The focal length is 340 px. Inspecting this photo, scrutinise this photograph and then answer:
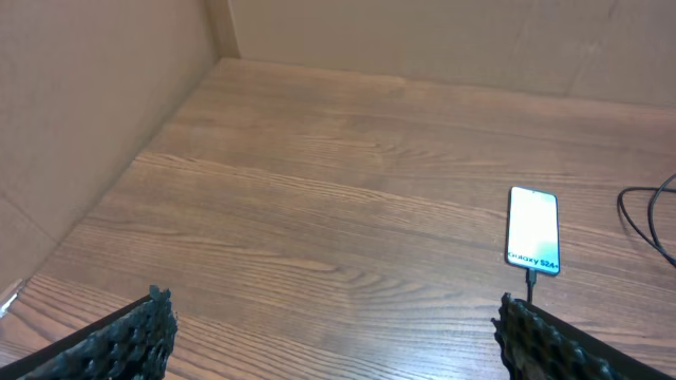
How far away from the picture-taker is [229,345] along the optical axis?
0.455 metres

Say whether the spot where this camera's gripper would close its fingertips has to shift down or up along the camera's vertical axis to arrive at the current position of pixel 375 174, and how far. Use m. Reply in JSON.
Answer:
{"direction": "up", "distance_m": 0.063}

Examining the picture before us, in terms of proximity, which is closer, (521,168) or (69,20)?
(69,20)

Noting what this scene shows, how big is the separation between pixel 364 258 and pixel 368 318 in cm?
9.3

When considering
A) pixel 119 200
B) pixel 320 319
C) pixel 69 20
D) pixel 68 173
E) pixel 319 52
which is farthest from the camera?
pixel 319 52

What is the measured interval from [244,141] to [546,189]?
22.95 inches

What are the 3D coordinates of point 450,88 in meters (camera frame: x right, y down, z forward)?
(0.264, -0.242, 0.810)

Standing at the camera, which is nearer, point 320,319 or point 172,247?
point 320,319

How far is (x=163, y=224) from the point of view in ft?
1.905

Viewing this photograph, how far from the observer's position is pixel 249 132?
72.6 cm

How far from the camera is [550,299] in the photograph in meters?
0.485

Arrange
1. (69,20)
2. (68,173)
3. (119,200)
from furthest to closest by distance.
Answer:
(119,200) > (68,173) > (69,20)

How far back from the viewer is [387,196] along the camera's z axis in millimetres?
608

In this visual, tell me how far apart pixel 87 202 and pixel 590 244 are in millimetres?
854

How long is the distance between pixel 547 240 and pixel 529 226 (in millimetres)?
33

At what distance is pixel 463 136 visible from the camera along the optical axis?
70.4 cm

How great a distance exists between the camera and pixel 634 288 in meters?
0.492

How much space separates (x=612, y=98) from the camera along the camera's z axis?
30.08 inches

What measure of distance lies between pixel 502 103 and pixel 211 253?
0.681 metres

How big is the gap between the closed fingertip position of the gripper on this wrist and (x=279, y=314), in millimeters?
417

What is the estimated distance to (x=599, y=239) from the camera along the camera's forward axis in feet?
1.788

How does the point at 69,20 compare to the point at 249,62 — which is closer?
the point at 69,20

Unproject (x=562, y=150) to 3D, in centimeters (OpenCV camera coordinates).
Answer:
(44.1, -7.9, 67.2)

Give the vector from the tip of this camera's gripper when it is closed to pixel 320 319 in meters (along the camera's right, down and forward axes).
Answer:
(-0.025, 0.145, 0.379)

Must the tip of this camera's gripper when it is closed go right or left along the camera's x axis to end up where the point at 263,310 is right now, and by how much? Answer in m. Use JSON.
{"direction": "left", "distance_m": 0.106}

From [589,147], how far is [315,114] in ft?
1.849

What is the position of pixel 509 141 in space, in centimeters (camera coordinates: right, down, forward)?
(34.5, -9.8, 69.0)
